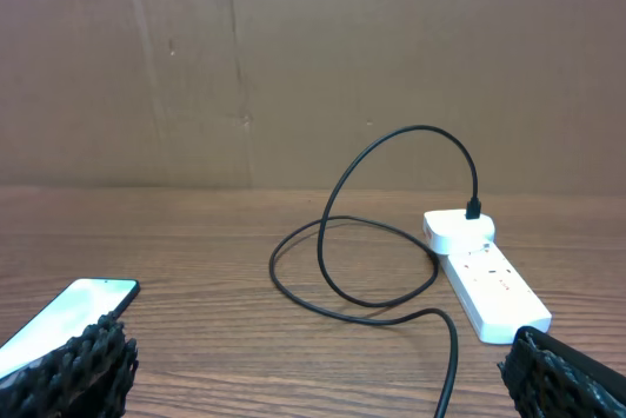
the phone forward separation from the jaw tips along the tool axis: 23.8 cm
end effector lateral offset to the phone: left by 23.5 cm
